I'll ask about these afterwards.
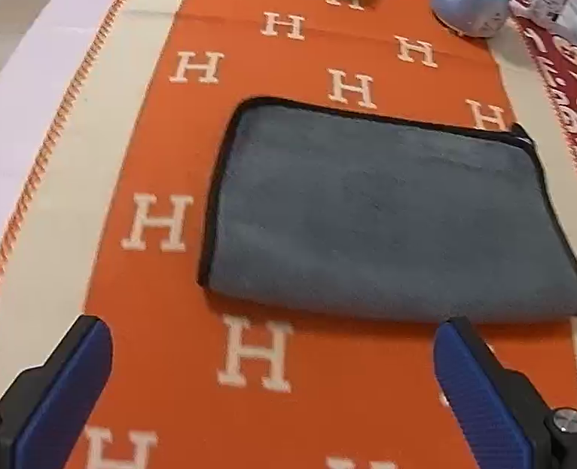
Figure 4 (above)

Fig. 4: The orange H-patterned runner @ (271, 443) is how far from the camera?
Around 10.4 inches

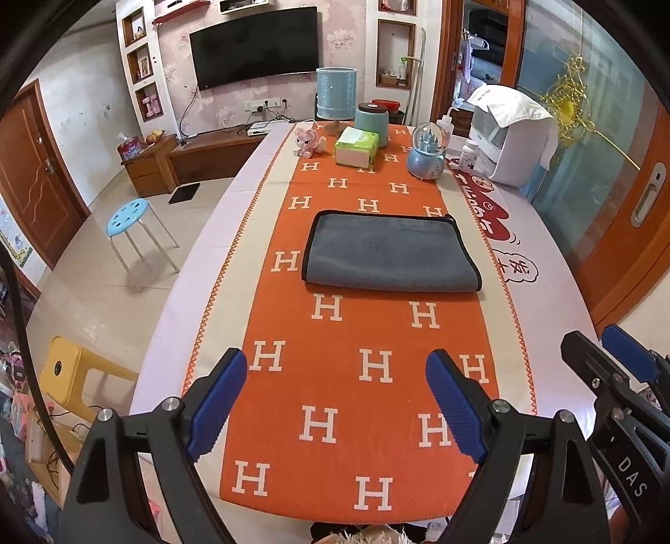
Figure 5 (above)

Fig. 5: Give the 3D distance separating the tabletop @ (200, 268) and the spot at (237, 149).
Around 72.7 inches

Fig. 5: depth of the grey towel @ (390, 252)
Around 17.4 inches

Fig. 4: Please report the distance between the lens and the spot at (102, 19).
Around 17.5 inches

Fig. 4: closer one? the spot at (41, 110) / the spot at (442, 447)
The spot at (442, 447)

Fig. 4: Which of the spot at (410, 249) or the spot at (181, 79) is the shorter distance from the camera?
The spot at (410, 249)

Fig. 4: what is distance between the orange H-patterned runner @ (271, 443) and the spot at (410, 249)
Around 6.5 inches

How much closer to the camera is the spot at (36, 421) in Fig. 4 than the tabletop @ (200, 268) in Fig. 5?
14.5 inches

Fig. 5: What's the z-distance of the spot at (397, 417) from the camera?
Around 11.4 inches

